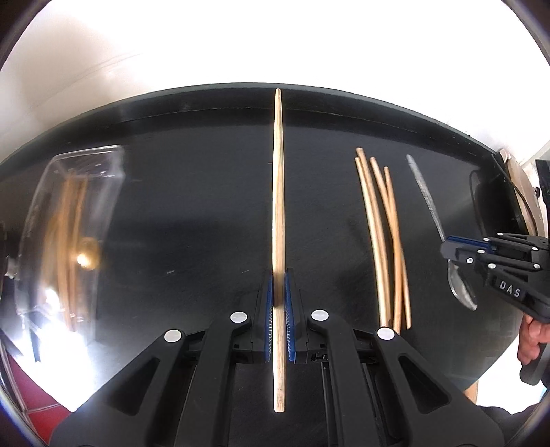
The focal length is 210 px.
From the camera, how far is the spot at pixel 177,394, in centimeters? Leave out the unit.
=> 4.6
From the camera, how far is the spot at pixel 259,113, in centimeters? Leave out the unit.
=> 28.1
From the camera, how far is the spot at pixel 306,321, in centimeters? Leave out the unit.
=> 7.7
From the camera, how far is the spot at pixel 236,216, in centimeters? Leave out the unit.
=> 22.4
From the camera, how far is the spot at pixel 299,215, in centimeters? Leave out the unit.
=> 23.2
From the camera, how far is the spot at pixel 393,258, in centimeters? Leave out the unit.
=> 22.7
